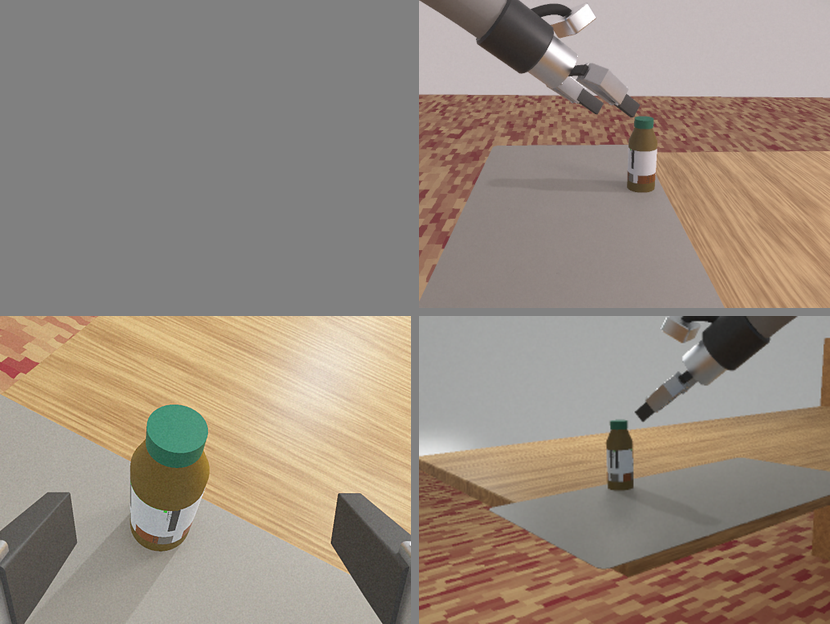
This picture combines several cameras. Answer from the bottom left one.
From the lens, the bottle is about 17.6 cm away.
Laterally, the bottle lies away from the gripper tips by 1.8 cm to the left.
